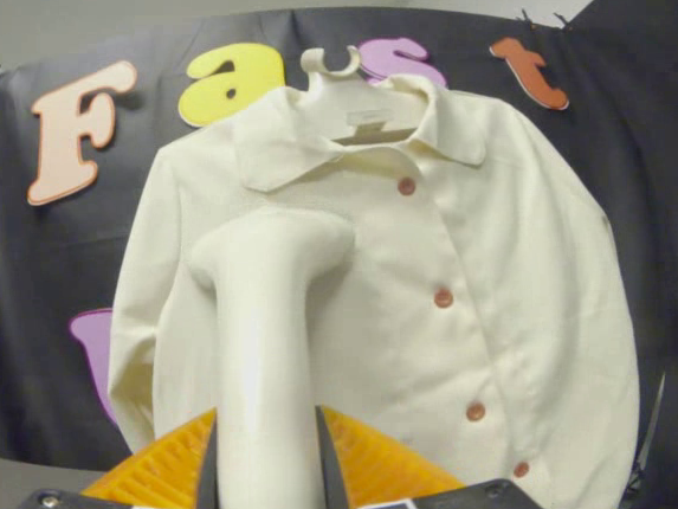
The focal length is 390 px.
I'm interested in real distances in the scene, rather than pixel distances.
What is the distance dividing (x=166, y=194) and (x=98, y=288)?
39.4 cm

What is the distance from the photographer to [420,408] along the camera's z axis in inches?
9.51

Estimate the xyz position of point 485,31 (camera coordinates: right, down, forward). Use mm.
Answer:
(432, -682, 837)

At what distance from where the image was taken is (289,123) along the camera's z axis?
293 millimetres

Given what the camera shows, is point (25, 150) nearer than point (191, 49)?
Yes

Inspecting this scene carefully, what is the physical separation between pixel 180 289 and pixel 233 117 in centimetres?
19.0

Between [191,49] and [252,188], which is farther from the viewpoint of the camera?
[191,49]

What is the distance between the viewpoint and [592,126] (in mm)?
771

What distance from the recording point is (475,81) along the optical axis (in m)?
0.767

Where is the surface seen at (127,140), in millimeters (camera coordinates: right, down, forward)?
(-387, -247, 615)

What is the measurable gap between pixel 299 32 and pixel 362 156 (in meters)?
0.693

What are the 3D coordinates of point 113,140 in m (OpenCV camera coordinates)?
(-0.417, -0.250, 0.610)

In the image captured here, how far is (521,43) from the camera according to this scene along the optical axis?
84.1cm

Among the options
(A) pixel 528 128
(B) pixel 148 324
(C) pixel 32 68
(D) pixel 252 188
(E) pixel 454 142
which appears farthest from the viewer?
(C) pixel 32 68

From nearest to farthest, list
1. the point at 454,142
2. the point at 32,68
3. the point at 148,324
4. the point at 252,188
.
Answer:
the point at 148,324 → the point at 252,188 → the point at 454,142 → the point at 32,68

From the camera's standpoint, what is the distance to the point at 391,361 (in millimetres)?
252

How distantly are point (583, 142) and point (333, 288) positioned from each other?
2.754 ft

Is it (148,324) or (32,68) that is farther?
(32,68)

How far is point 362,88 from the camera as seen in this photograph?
1.183ft

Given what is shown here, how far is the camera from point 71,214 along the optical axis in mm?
569

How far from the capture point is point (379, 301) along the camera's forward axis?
266mm

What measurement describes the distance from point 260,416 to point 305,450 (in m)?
0.020

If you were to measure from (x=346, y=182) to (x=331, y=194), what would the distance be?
16 millimetres
